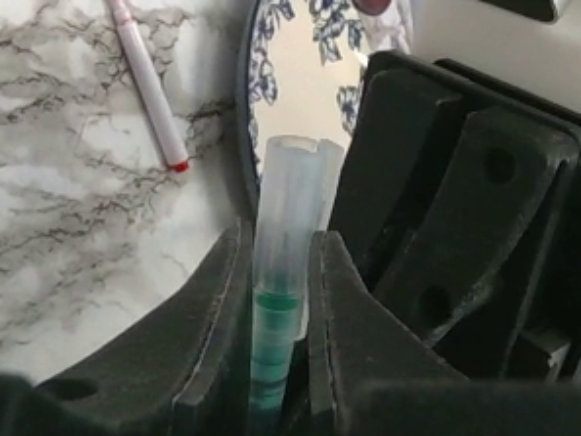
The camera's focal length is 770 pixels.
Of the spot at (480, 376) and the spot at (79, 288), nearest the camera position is the spot at (480, 376).
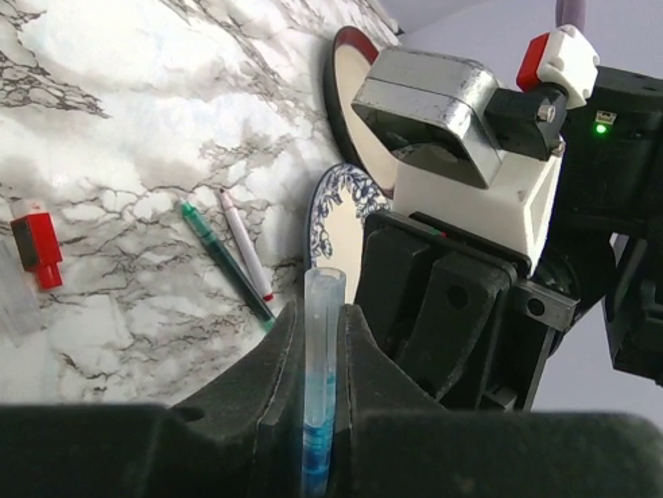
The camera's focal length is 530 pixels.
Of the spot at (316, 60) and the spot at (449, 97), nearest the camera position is the spot at (449, 97).
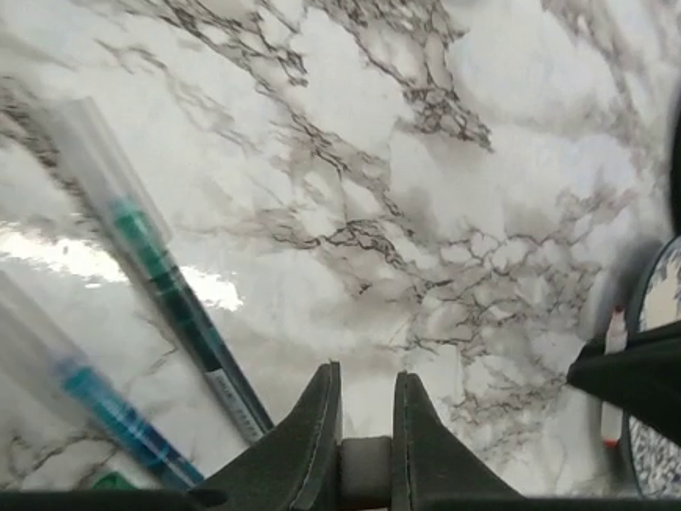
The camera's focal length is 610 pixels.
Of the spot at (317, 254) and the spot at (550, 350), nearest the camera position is the spot at (317, 254).
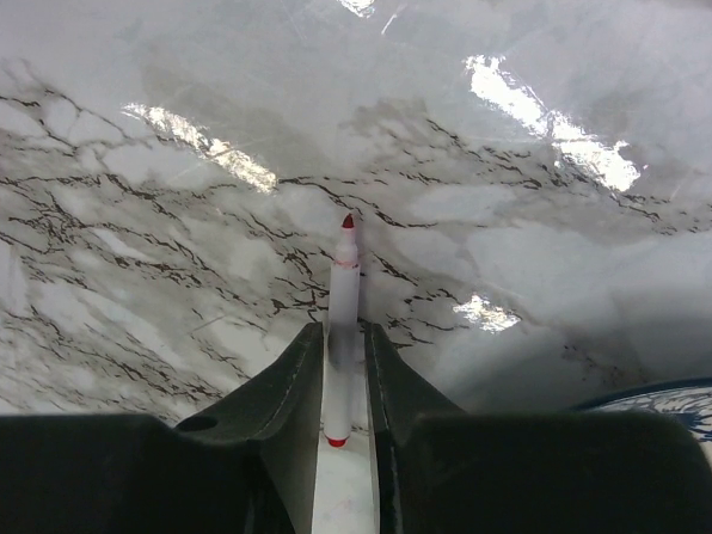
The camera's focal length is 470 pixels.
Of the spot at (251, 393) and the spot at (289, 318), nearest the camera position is the spot at (251, 393).
